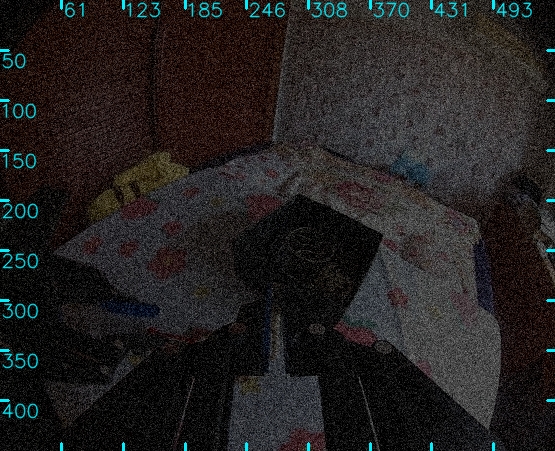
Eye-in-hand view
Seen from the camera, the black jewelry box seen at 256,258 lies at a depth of twenty centimetres.
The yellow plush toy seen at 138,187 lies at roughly fifty-four centimetres from the camera.
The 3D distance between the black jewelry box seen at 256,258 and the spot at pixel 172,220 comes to nineteen centimetres.
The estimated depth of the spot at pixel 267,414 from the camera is thirteen centimetres.
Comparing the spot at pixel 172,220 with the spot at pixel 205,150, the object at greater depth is the spot at pixel 205,150.
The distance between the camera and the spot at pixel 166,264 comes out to twenty-four centimetres.
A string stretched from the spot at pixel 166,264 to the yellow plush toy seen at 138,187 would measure forty-four centimetres.
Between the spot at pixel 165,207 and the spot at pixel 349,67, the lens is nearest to the spot at pixel 165,207.
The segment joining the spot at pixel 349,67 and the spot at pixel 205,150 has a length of one hundred fifty-six centimetres.
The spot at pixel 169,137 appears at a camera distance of seventy-eight centimetres.
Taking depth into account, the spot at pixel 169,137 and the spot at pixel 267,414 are ninety-eight centimetres apart.
